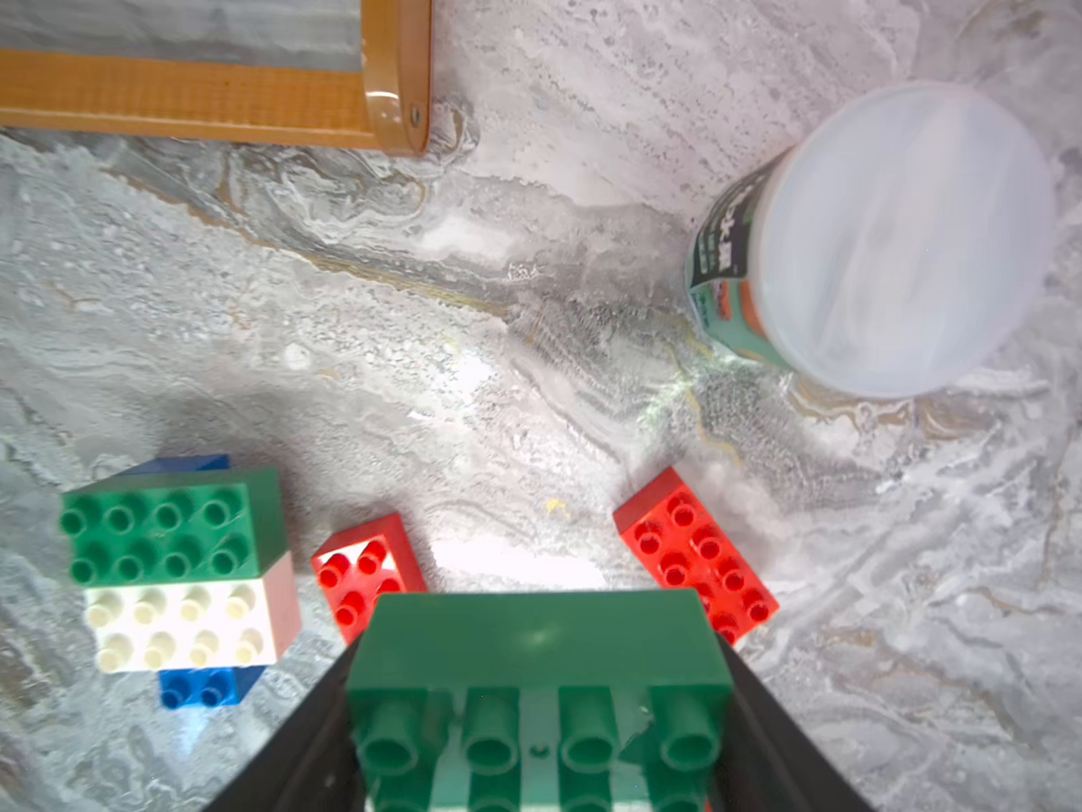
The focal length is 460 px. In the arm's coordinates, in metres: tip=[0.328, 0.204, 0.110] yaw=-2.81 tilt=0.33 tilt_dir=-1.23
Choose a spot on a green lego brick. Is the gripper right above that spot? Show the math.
Green lego brick: pixel (544, 698)
Going straight down, the gripper lands at: (536, 658)
Gap right in the picture ≈ 0.001 m
Gap up in the picture ≈ 0.010 m, after correcting for the viewing angle (in raw pixels, the point is below the landing spot)
Picture right, in the arm's axes = (cos(yaw), sin(yaw)) = (cos(-2.81), sin(-2.81)) = (-0.946, -0.326)
Picture up, in the arm's axes = (-sin(yaw), cos(yaw)) = (0.326, -0.946)
Move = gap right * picture right + gap up * picture up = 0.001 * (-0.946, -0.326) + 0.010 * (0.326, -0.946) = (0.002, -0.010) m
Target = tip + move = (0.328, 0.204) + (0.002, -0.010) = (0.330, 0.194) m
Distance to move = sqrt(0.002^2 + (-0.010)^2) = 0.010 m
Lined up (within 0.02 m)? 0.010 < 0.02, so yes
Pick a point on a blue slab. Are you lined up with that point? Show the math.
Blue slab: pixel (188, 687)
Going straight down, the gripper lands at: (536, 658)
Gap right in the picture ≈ -0.134 m
Gap up in the picture ≈ -0.065 m
Picture right, in the arm's axes = (cos(yaw), sin(yaw)) = (cos(-2.81), sin(-2.81)) = (-0.946, -0.326)
Picture up, in the arm's axes = (-sin(yaw), cos(yaw)) = (0.326, -0.946)
Move = gap right * picture right + gap up * picture up = -0.134 * (-0.946, -0.326) + (-0.065) * (0.326, -0.946) = (0.106, 0.105) m
Target = tip + move = (0.328, 0.204) + (0.106, 0.105) = (0.434, 0.309) m
Distance to move = sqrt(0.106^2 + 0.105^2) = 0.149 m
Lined up (within 0.02 m)? 0.149 >= 0.02, so no
